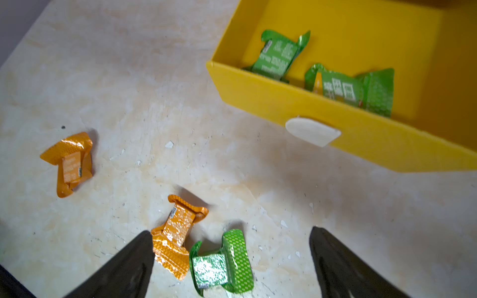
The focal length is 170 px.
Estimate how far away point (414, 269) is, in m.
0.20
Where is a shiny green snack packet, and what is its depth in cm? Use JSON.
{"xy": [280, 51], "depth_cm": 17.0}
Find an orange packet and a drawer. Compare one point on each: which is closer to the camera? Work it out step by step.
Orange packet: pixel (68, 154), depth ≈ 26.3 cm
Drawer: pixel (368, 35), depth ≈ 17.6 cm
Comparison: 17.6 < 26.3
Answer: drawer
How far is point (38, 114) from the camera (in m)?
0.31
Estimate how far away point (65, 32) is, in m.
0.36
